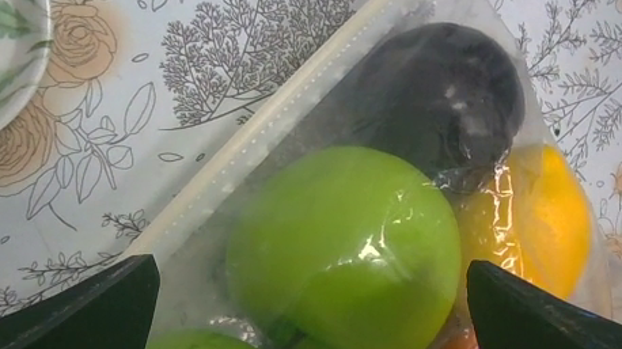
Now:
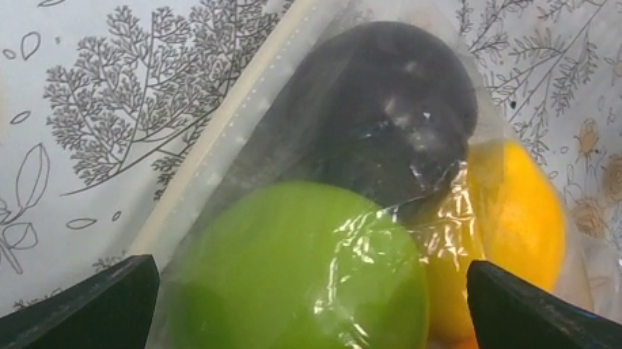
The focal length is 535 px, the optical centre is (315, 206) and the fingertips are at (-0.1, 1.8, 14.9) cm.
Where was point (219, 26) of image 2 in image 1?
[312, 13]
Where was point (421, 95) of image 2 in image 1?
[479, 86]
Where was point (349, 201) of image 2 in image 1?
[403, 165]
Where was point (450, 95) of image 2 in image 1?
[503, 92]
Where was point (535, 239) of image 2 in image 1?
[566, 235]
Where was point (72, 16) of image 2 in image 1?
out of view
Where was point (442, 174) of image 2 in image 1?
[487, 155]
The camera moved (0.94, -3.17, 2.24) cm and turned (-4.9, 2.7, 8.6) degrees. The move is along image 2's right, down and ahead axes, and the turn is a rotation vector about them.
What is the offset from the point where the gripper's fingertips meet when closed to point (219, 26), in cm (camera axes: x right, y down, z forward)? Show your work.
In image 1: (312, 13)
Lens distortion: small
With the camera's turn undone = (312, 13) rotated by (4.9, -2.7, -8.6) degrees = (253, -36)
Disparity in y = -36 - 26 = -62 px
Pixels from centre = -36 - 206 = -242 px
Depth = (focal length × move down - pixels from centre × move ahead) / disparity = (535 × (-3.17) - (-242) × 2.24) / (-62) = (-1695.95 - (-542.08)) / (-62) = -1153.87 / (-62) = 18.6 cm
Right of the camera = (x - centre x) × depth / focal length = (219 - 315) × 18.6 / 535 = -3.3 cm
Down from the camera = (y - centre y) × depth / focal length = (26 - 206) × 18.6 / 535 = -6.3 cm
Offset = (right, down, depth) - fingertips = (-3.3, -6.3, 18.6) - (-0.1, 1.8, 14.9) = (-3.2, -8.1, 3.7) cm
Would closing now pinch that exact spot? no
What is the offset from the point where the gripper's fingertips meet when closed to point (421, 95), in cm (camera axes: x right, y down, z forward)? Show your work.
In image 1: (479, 86)
Lens distortion: small
With the camera's turn undone = (479, 86) rotated by (4.9, -2.7, -8.6) degrees = (432, 17)
Disparity in y = 17 - 95 = -78 px
Pixels from centre = 17 - 206 = -189 px
Depth = (focal length × move down - pixels from centre × move ahead) / disparity = (535 × (-3.17) - (-189) × 2.24) / (-78) = (-1695.95 - (-423.36)) / (-78) = -1272.59 / (-78) = 16.3 cm
Right of the camera = (x - centre x) × depth / focal length = (421 - 315) × 16.3 / 535 = 3.2 cm
Down from the camera = (y - centre y) × depth / focal length = (95 - 206) × 16.3 / 535 = -3.4 cm
Offset = (right, down, depth) - fingertips = (3.2, -3.4, 16.3) - (-0.1, 1.8, 14.9) = (3.3, -5.2, 1.4) cm
Would closing now pinch that exact spot? no
